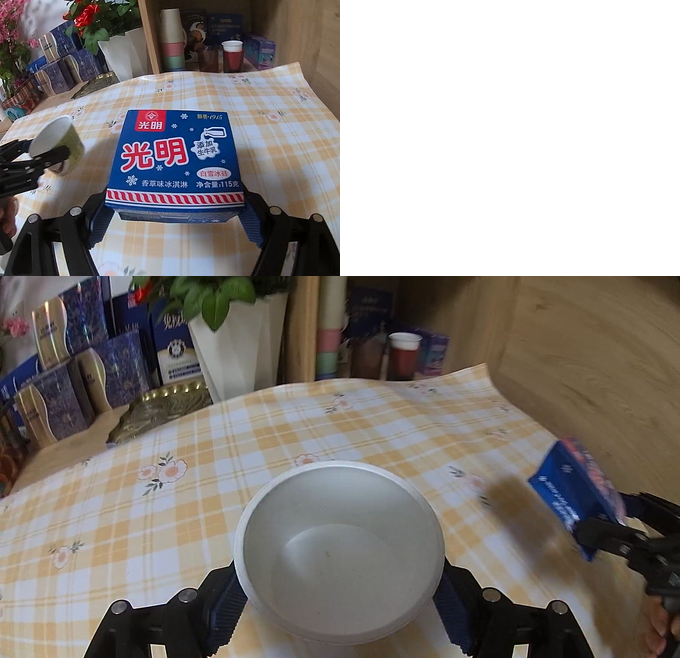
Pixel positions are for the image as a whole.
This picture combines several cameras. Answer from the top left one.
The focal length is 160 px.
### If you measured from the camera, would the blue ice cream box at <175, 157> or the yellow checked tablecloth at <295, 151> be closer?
the blue ice cream box

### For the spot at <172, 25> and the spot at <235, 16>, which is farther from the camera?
the spot at <235, 16>

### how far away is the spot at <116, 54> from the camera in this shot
42.5 centimeters

